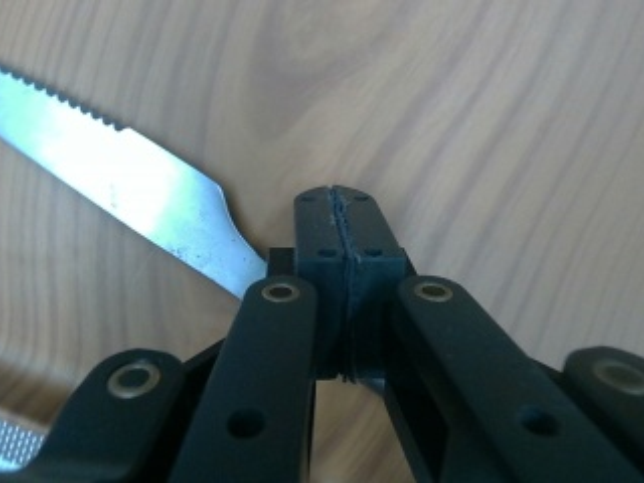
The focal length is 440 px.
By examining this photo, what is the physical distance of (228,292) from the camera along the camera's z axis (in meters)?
0.109

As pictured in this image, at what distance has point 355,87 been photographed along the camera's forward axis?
4.09 inches

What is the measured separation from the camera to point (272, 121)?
10.4 cm

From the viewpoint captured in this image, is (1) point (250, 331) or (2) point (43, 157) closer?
(1) point (250, 331)

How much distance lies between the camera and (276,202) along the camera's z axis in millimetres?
106

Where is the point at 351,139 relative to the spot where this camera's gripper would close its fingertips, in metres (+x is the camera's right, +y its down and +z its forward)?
(0.003, -0.031, -0.008)

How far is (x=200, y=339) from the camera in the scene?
110 mm

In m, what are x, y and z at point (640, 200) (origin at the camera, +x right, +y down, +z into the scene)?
(0.076, -0.010, 0.108)

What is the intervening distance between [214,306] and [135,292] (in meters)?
0.021

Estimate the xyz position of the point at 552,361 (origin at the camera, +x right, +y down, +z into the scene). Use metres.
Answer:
(0.057, 0.030, 0.112)

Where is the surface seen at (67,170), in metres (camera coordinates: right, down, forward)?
(-0.063, -0.018, 0.104)

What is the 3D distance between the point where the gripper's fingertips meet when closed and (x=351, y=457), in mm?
50

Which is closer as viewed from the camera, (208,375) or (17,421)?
(208,375)

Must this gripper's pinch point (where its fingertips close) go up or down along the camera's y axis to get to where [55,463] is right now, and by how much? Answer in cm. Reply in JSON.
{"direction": "down", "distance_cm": 1.8}

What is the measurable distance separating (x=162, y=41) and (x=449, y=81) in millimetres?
69

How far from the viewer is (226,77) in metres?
0.103

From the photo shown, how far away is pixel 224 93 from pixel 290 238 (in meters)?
0.039

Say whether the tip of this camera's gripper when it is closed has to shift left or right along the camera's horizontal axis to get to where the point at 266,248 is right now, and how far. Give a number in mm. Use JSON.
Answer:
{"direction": "left", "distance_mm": 18}

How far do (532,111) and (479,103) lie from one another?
1.2 centimetres

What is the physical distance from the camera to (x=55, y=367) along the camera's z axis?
0.111 m

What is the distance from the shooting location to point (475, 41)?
0.103m

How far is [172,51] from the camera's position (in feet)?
0.336

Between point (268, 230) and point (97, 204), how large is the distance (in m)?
0.044

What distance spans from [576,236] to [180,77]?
10.3cm

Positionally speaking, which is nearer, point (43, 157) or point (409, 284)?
point (409, 284)
